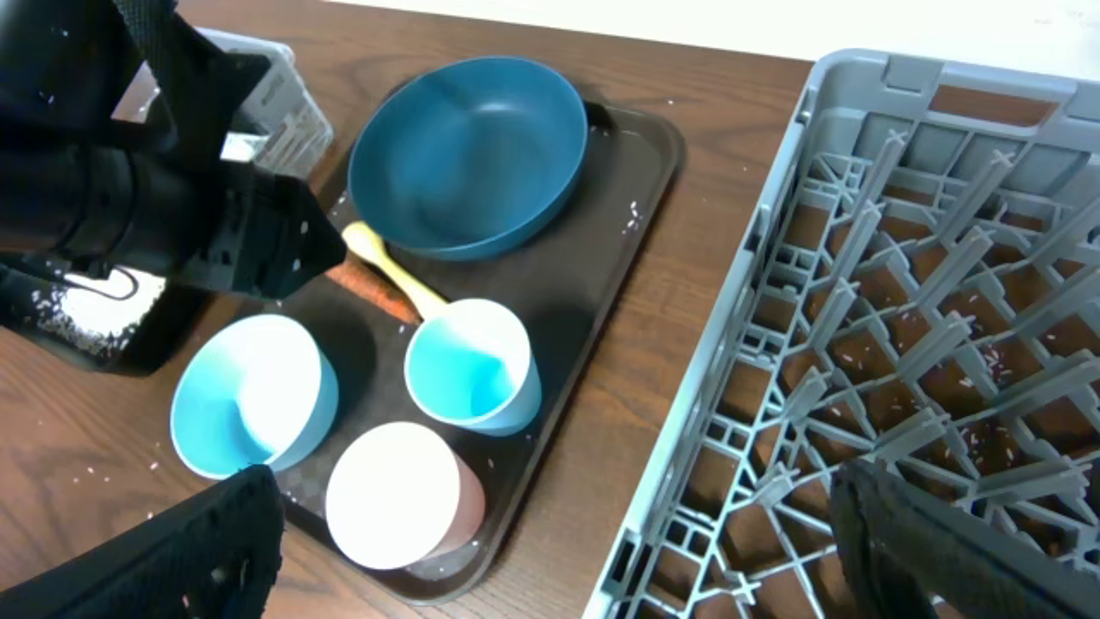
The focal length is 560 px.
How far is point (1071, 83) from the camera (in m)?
0.30
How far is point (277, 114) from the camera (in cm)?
48.6
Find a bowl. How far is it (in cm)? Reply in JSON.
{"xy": [258, 392], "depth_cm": 44.7}
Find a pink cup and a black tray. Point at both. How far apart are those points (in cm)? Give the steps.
Pink cup: pixel (406, 496), depth ≈ 30.4 cm
Black tray: pixel (556, 281), depth ≈ 43.5 cm
Gap in the image plane ≈ 14.9 cm
Depth gap = 43.5 − 30.4 = 13.1 cm
Total distance = √(gap in the image plane² + depth gap²) = √(14.9² + 13.1²) = 19.8 cm
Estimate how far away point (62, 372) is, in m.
0.51
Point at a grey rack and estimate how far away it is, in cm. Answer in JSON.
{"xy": [899, 349], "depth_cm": 35.0}
